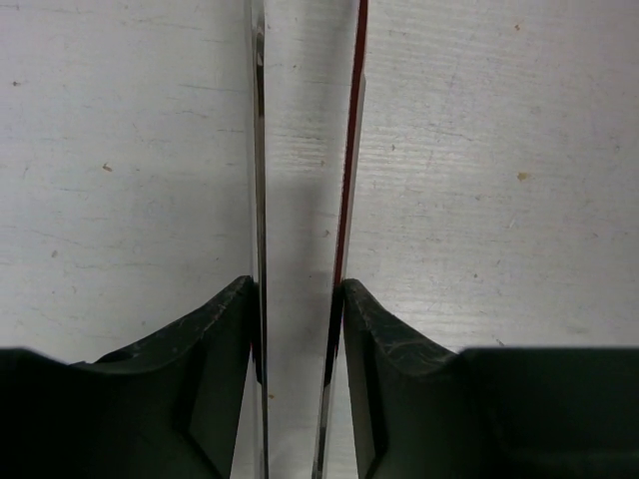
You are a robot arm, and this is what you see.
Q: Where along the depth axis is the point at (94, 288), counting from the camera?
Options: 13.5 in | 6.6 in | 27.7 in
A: 6.6 in
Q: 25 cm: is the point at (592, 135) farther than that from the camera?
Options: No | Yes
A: No
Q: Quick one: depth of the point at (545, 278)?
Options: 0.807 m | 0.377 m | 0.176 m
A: 0.176 m
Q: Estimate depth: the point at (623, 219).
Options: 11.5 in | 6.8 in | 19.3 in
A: 6.8 in
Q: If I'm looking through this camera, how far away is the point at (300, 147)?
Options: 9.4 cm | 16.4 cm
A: 16.4 cm
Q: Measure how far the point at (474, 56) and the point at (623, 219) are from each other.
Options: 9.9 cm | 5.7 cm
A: 9.9 cm
